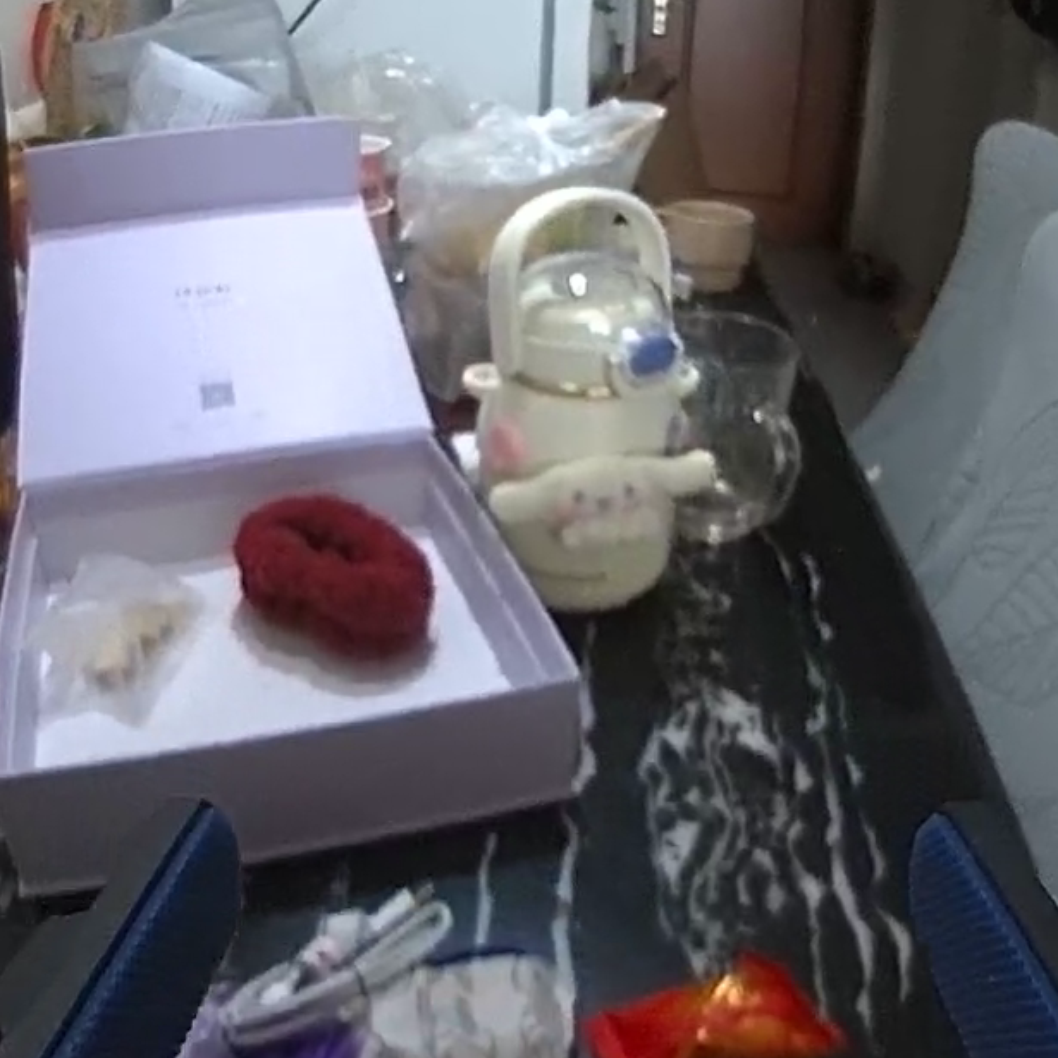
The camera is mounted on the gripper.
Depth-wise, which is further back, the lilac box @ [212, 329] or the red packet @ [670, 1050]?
The lilac box.
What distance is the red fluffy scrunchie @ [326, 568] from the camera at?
45.2 cm.
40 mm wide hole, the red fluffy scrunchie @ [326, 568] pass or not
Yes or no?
No.
